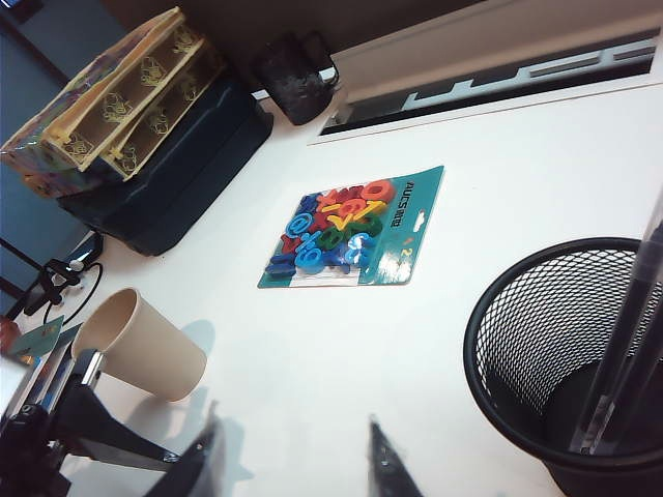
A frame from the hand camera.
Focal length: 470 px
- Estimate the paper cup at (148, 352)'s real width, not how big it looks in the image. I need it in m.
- My estimate is 0.061 m.
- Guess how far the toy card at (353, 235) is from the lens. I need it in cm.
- Roughly 42.7 cm.
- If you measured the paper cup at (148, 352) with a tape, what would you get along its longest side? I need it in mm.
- Looks like 109 mm.
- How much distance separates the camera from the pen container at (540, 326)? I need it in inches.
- Close to 8.7 in.
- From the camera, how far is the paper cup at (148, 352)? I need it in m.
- Somewhere near 0.390 m.
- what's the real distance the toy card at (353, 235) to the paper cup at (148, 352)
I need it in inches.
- They're about 7.9 in apart.
